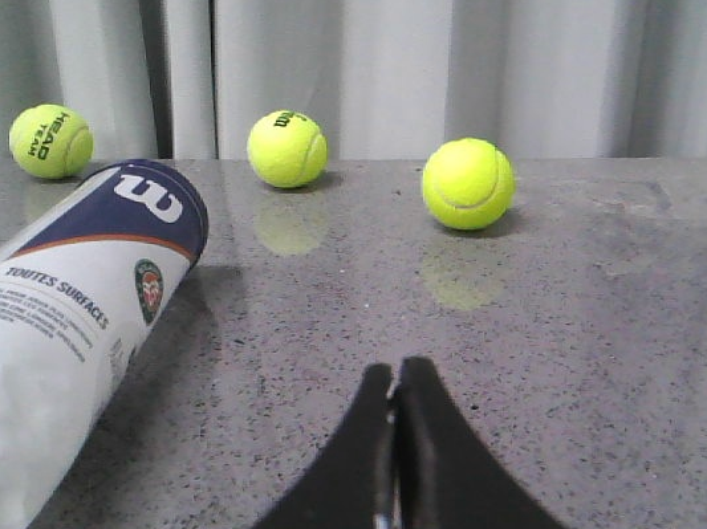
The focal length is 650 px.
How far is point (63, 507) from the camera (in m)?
0.229
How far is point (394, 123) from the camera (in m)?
0.673
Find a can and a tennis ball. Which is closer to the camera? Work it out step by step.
Can: at (76, 292), depth ≈ 24.3 cm
Tennis ball: at (468, 176), depth ≈ 44.5 cm
Depths: 24.3 < 44.5
Closer to the camera: can
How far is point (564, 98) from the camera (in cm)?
66.2
